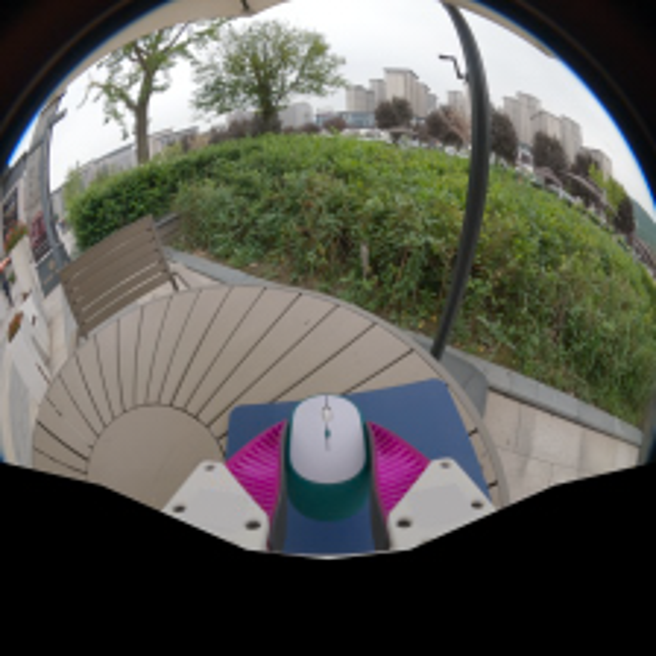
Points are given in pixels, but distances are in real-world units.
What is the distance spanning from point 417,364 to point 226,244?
208.1 cm

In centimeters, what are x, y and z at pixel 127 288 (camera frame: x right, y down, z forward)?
(-74.2, -14.3, 71.8)

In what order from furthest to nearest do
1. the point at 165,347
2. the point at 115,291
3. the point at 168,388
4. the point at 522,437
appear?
the point at 522,437, the point at 115,291, the point at 165,347, the point at 168,388

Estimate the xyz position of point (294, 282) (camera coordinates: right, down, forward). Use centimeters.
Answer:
(-24.4, -31.9, 180.9)

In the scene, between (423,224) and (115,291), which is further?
(423,224)

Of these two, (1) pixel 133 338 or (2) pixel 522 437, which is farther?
(2) pixel 522 437

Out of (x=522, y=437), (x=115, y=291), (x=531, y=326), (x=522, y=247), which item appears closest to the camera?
(x=115, y=291)

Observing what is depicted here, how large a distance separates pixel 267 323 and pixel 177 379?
15.9 cm

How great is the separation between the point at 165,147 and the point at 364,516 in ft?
16.301

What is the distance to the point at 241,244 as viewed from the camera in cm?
204.2

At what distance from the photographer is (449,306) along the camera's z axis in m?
0.701

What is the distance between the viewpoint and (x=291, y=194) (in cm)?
168.7

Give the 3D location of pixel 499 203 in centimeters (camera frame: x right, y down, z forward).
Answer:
(103.3, -74.7, 115.0)

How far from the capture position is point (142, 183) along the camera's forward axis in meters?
2.014

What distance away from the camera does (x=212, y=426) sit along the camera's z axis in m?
0.254

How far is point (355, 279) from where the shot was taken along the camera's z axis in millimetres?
1560

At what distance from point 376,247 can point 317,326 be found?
1.186 meters

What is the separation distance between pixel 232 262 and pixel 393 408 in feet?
6.641

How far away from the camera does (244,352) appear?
13.27 inches

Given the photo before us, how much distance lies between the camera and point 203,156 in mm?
2537

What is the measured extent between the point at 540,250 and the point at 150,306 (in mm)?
1706

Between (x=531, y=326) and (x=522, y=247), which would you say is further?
(x=531, y=326)

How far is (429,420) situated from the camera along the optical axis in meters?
0.250
